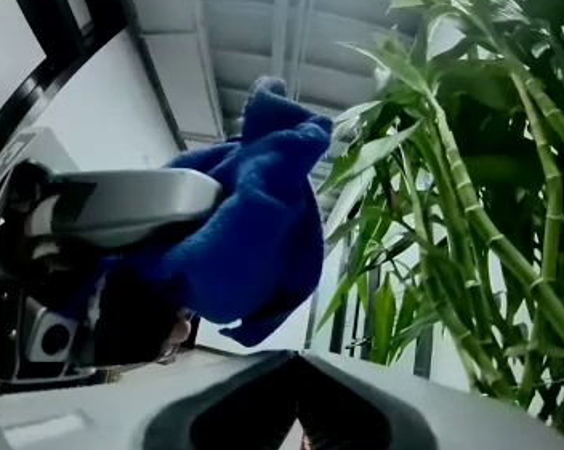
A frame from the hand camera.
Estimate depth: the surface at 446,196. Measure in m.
0.233

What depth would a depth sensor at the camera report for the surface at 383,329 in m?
0.388

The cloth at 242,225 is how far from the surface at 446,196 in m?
0.241

